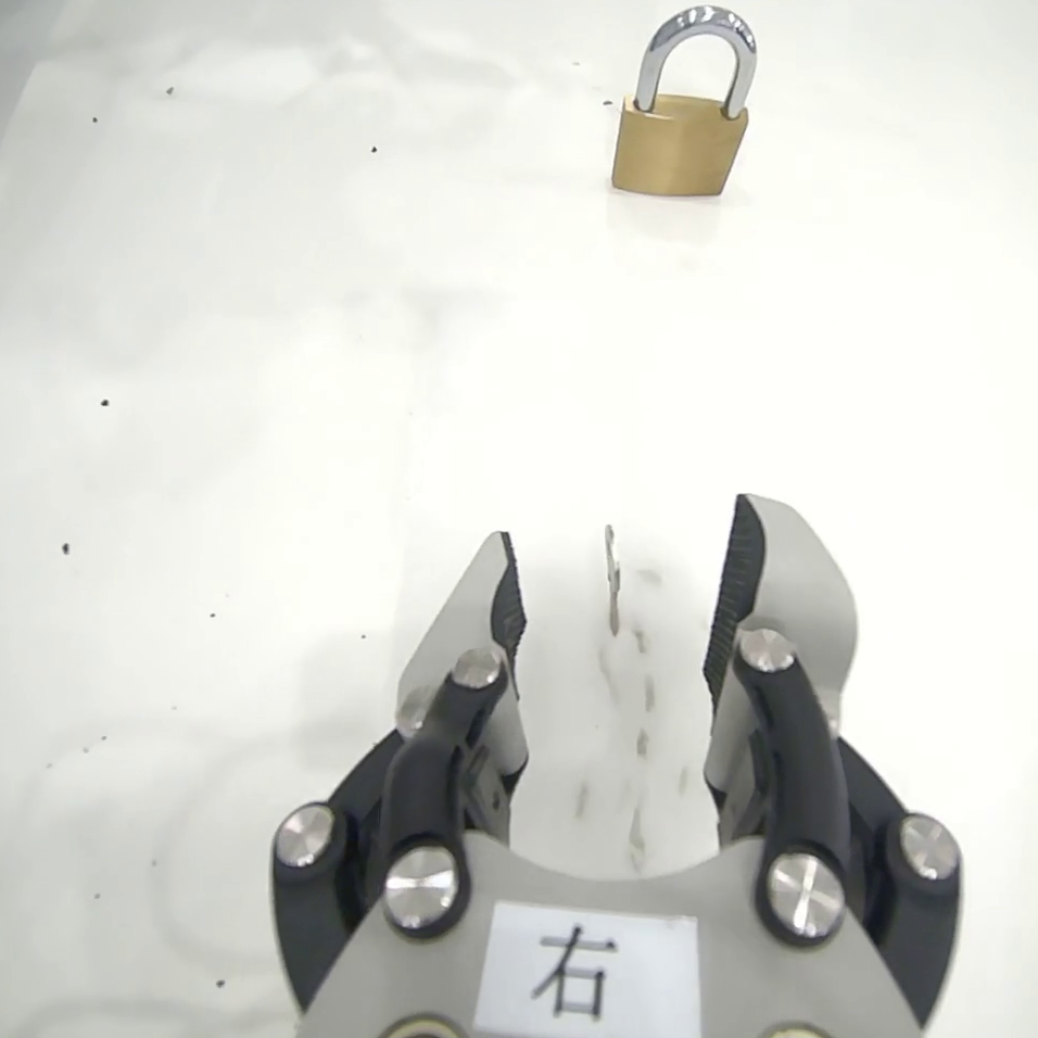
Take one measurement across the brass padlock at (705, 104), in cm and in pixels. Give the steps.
True size: about 3.9 cm
Edge pixels: (636, 94), (746, 110)
Size in pixels = sqrt((746 - 636)^2 + (110 - 94)^2) = 111 px
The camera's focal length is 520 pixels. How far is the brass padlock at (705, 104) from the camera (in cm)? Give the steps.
Depth = focal length * true size / size in pixels = 520 * 3.9 / 111 = 18.3 cm
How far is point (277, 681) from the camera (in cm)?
14.7
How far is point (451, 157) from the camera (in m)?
0.20
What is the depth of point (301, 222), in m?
0.18
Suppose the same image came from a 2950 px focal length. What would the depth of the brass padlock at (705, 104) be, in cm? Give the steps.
Depth = focal length * true size / size in pixels = 2950 * 3.9 / 111 = 103.6 cm
